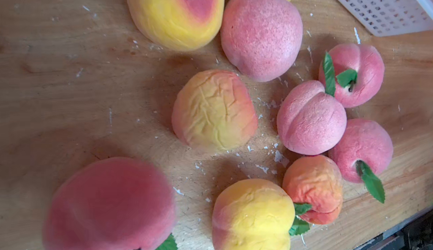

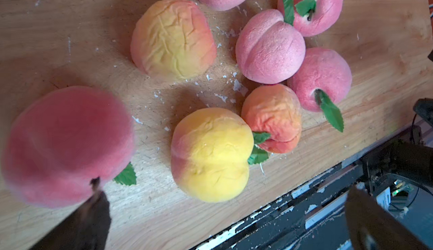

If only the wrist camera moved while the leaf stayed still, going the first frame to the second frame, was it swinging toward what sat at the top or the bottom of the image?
The bottom.
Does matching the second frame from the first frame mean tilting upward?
No.
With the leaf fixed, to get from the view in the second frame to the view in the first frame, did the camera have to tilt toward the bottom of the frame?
No.
